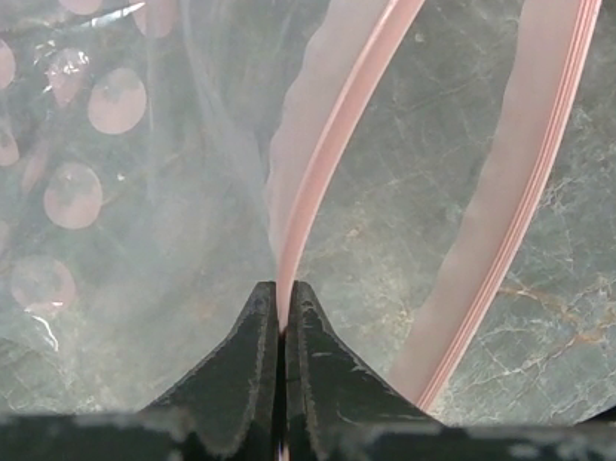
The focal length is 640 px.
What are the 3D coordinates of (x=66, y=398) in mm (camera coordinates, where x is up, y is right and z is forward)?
(-82, -119, 313)

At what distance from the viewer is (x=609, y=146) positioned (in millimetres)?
352

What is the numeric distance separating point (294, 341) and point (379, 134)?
239mm

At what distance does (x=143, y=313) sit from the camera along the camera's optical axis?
0.318 metres

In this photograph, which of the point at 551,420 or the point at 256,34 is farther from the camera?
the point at 551,420

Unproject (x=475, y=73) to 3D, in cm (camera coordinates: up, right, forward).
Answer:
(8.4, 8.9, 34.2)

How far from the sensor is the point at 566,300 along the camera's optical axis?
1.143 feet

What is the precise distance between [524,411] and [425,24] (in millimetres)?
212

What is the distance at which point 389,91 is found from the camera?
0.335 metres

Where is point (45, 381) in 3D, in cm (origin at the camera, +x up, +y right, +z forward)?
(-7.4, -12.9, 31.1)

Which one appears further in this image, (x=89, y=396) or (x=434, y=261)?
(x=434, y=261)

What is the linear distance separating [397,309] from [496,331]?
56mm

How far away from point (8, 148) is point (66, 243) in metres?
0.054

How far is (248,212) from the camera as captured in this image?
325 mm

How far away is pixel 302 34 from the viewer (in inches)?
12.95

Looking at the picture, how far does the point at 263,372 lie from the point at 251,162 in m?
0.238

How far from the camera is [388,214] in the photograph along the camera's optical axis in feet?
1.099

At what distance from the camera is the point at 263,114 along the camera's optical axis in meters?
0.325

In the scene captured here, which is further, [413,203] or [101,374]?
[413,203]

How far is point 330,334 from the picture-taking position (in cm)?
11.1

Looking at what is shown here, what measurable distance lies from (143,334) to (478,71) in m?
0.221
